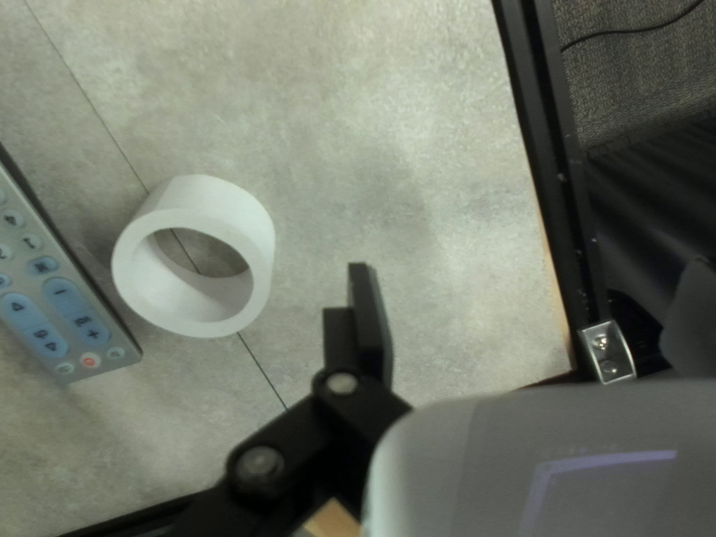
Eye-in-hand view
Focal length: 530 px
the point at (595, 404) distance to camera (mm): 85
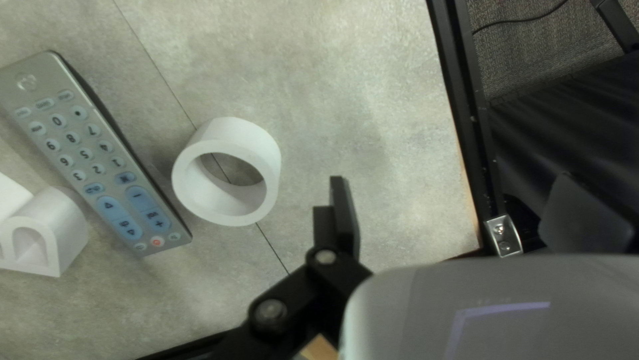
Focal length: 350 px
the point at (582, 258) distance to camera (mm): 87
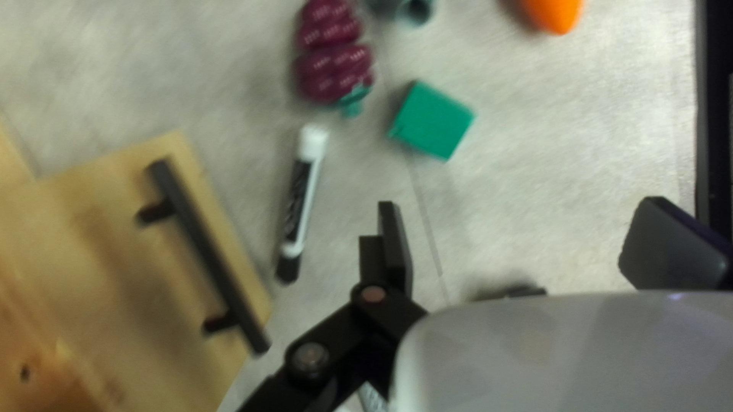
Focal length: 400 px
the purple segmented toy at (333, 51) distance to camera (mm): 221
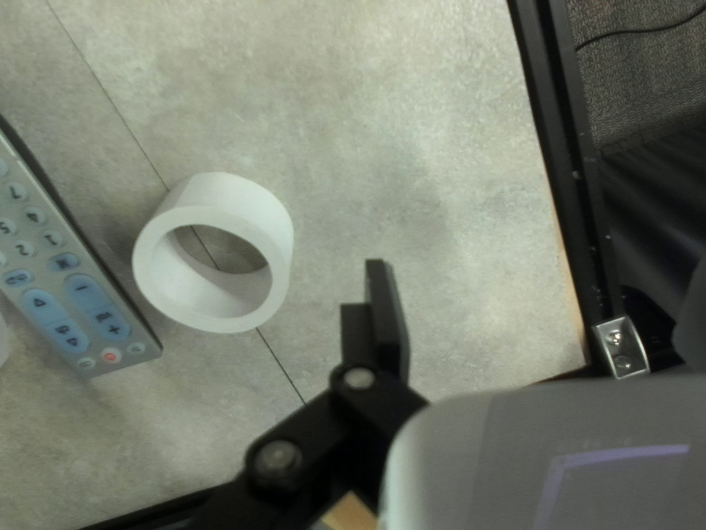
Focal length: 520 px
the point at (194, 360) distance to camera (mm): 297
